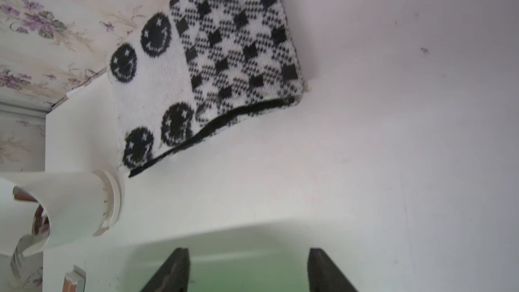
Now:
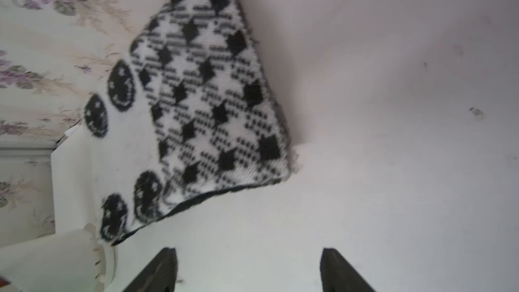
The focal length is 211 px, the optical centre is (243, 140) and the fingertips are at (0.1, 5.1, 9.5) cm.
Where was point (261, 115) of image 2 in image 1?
[285, 50]
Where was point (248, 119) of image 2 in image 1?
[274, 52]
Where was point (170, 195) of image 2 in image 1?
[205, 111]
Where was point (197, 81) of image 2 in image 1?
[231, 28]
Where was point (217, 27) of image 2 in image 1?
out of view
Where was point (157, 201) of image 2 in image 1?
[189, 121]
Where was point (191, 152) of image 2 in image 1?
[225, 79]
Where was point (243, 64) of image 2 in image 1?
[272, 14]
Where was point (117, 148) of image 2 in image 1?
[145, 88]
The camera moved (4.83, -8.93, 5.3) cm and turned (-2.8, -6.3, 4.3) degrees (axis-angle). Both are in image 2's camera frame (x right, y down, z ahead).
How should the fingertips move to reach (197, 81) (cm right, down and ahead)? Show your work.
Same point in image 1: (231, 28)
Lens distortion: small, but non-square pixels can throw off triangulation
Depth ≈ 20.2 cm
Right of the camera ≈ -4.4 cm
Down from the camera ≈ -5.3 cm
From the fingertips = (right, down, depth) − fingertips = (-4.4, -5.3, 20.2) − (0.1, 5.1, 9.5) = (-4.5, -10.4, 10.7) cm
Between the fingers? no
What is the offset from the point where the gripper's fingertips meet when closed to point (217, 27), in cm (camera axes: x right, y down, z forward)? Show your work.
Same point in image 1: out of view, so can't triangulate
Depth ≈ 18.8 cm
Right of the camera ≈ -2.3 cm
Down from the camera ≈ -9.4 cm
From the fingertips = (right, down, depth) − fingertips = (-2.3, -9.4, 18.8) − (0.1, 5.1, 9.5) = (-2.4, -14.5, 9.3) cm
Between the fingers? no
